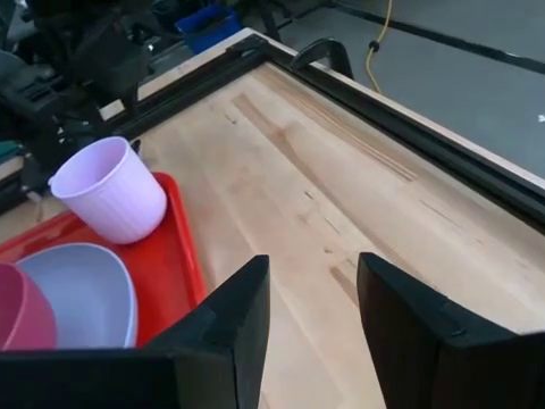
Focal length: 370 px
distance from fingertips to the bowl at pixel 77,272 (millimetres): 354
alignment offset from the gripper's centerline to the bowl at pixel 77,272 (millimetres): left by 220 / down by 144
